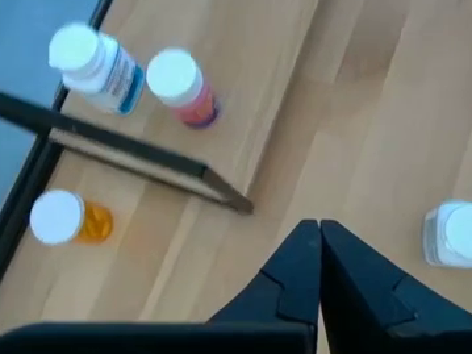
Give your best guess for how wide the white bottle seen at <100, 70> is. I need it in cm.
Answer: Just about 4.9 centimeters.
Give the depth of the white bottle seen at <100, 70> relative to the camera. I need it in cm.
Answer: 32.8 centimeters or so.
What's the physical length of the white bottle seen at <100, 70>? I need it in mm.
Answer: It's 84 millimeters long.
